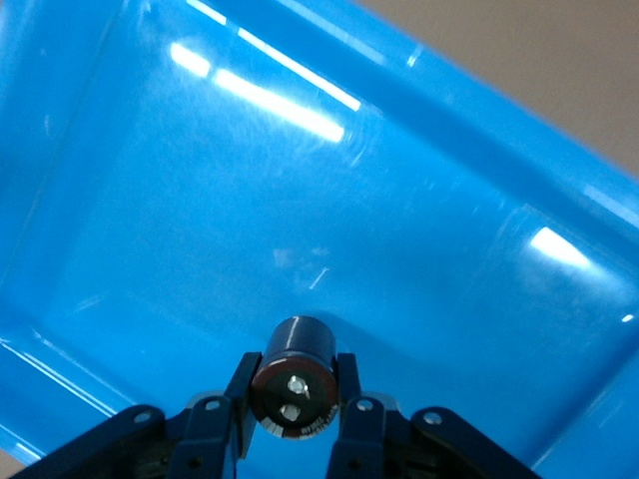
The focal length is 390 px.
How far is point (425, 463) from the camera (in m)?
0.103
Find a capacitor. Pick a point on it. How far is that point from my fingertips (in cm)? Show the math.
Where the fingertips would meet: at (298, 390), depth ≈ 16.4 cm
Capacitor: at (294, 388), depth ≈ 13.7 cm
Ahead = object depth − fingertip depth = 13.7 − 16.4 = -2.7 cm
Right of the fingertips ≈ 0.0 cm
Down from the fingertips ≈ -1.1 cm
Distance = √(ahead² + right² + down²) = √((-2.7)² + 0.0² + (-1.1)²) = 2.9 cm
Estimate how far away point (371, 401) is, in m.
0.119
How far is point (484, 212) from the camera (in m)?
0.171
